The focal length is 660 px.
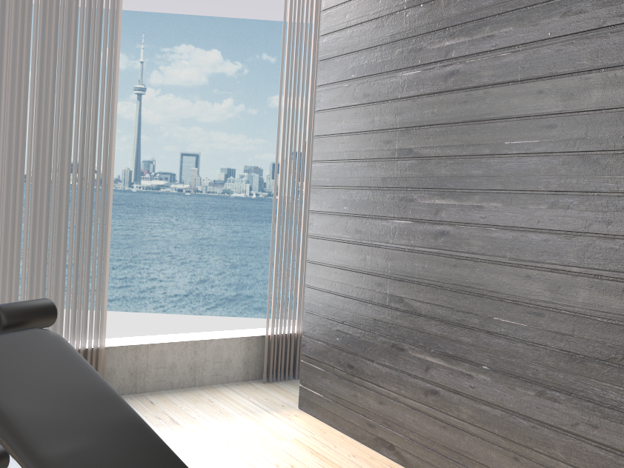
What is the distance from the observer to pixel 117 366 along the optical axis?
11.1ft

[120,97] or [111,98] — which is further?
[120,97]

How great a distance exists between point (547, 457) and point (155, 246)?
102 feet

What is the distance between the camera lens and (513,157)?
2277 mm

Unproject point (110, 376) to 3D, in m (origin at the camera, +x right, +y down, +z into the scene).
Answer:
(-1.04, 0.73, 3.38)

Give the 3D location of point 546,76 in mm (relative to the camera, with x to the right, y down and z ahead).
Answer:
(776, -521, 2170)

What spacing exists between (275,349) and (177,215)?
2912cm

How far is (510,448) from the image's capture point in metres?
2.27

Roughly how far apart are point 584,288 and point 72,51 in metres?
2.45

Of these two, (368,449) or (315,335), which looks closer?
(368,449)

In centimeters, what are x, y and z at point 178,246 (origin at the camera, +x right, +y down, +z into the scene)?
(-658, 60, 3227)

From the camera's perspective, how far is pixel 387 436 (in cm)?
280

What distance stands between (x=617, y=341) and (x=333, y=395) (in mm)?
1493

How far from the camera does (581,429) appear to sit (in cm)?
205

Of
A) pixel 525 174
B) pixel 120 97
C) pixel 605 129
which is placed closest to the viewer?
pixel 605 129

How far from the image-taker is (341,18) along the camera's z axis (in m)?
3.14

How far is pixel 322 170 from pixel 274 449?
132cm

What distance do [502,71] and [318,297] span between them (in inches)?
56.7

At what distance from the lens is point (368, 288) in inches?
115

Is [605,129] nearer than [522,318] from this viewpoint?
Yes

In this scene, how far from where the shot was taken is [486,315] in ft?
7.77

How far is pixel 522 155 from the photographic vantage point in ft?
7.39

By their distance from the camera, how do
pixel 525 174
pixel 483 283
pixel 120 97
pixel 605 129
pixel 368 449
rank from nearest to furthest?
pixel 605 129
pixel 525 174
pixel 483 283
pixel 368 449
pixel 120 97
